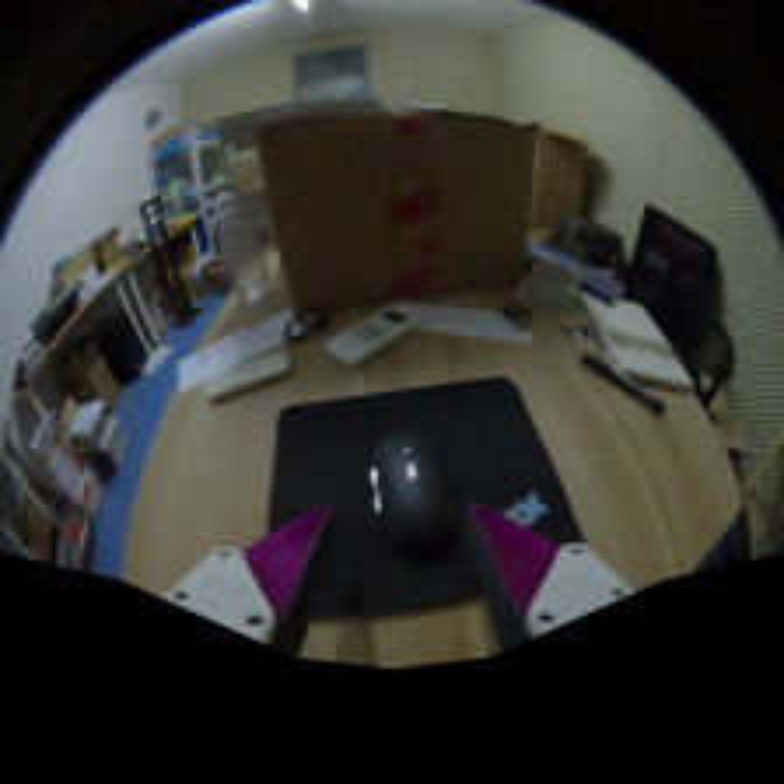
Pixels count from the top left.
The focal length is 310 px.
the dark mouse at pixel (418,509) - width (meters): 0.056
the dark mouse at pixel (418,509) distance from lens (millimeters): 195
